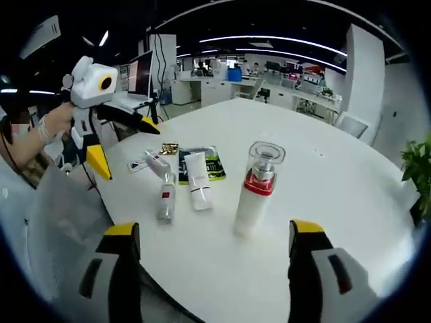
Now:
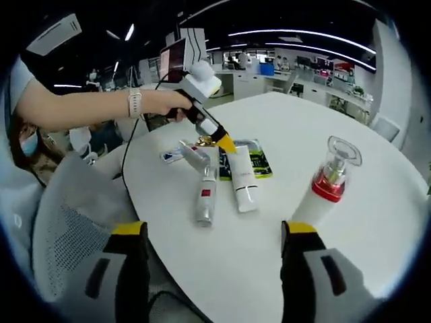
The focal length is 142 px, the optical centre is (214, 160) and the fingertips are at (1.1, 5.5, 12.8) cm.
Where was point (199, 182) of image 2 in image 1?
[160, 186]
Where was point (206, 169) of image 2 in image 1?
[166, 175]
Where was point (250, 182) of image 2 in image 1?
[204, 184]
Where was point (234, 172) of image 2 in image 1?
[190, 176]
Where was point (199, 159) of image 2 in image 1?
[161, 166]
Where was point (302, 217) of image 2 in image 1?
[242, 210]
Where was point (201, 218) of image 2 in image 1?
[162, 216]
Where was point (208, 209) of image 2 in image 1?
[168, 209]
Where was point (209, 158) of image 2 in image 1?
[169, 165]
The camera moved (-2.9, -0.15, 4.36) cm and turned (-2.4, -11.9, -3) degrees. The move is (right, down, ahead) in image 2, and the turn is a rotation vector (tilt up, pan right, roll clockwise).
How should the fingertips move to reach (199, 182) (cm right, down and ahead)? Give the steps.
Same point in image 1: (160, 186)
Lens distortion: small
With the camera's turn undone = (160, 186) rotated by (2.4, 11.9, 3) degrees = (191, 177)
Parallax in x = 191 - 199 = -8 px, too small to triangulate
Depth ~ 30.2 cm
Right of the camera = (x - centre x) * depth / focal length = (199 - 214) * 30.2 / 142 = -3.2 cm
Down from the camera = (y - centre y) * depth / focal length = (182 - 160) * 30.2 / 142 = 4.7 cm
Offset = (right, down, depth) - fingertips = (-3.2, 4.7, 30.2) - (1.1, 5.5, 12.8) = (-4.3, -0.8, 17.4) cm
Would closing now pinch that exact spot? no
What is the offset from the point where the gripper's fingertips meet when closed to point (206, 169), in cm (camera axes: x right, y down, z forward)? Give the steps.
Same point in image 1: (166, 175)
Lens distortion: small
With the camera's turn undone = (166, 175) rotated by (2.4, 11.9, 3) degrees = (197, 167)
Parallax in x = 197 - 206 = -9 px, too small to triangulate
Depth ~ 31.9 cm
Right of the camera = (x - centre x) * depth / focal length = (206 - 214) * 31.9 / 142 = -1.8 cm
Down from the camera = (y - centre y) * depth / focal length = (169 - 160) * 31.9 / 142 = 2.0 cm
Offset = (right, down, depth) - fingertips = (-1.8, 2.0, 31.9) - (1.1, 5.5, 12.8) = (-2.9, -3.5, 19.1) cm
Would closing now pinch that exact spot? no
